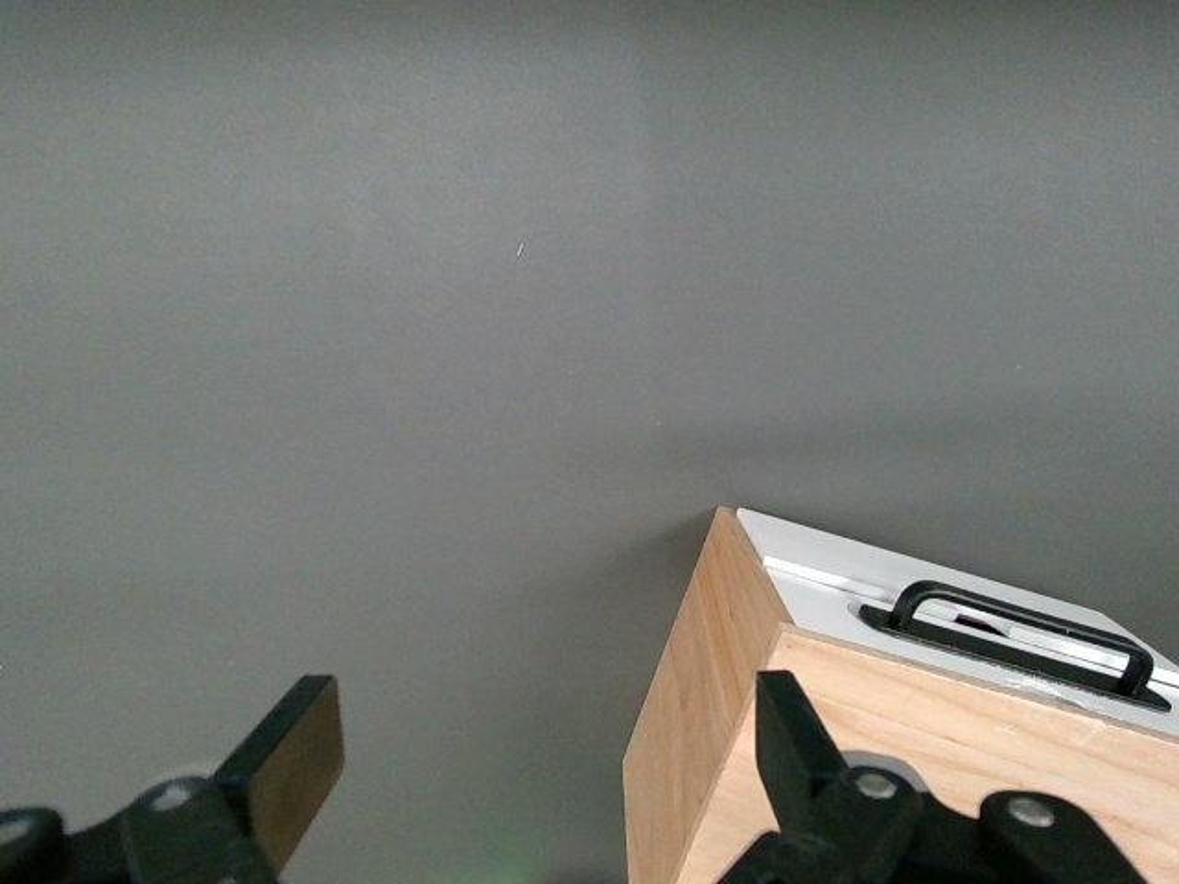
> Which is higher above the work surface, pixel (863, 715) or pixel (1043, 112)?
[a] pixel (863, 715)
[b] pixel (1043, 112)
a
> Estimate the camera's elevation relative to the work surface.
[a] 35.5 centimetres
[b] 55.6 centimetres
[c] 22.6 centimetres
b
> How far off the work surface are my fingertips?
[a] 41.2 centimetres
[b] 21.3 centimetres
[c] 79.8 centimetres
a
